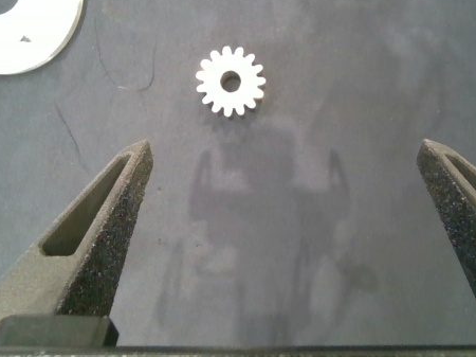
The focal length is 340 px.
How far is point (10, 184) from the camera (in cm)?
29.1
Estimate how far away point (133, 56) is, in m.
0.278
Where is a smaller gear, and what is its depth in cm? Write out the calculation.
Location: (231, 77)
Opposite edges: (217, 51), (244, 111)
Size in pixels = √((244 − 217)² + (111 − 51)²) = 66 px
Physical size ≈ 4.7 cm
Distance = focal length × physical size ÷ size in pixels = 340 × 4.7 ÷ 66 = 24.2 cm
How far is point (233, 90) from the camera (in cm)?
26.6
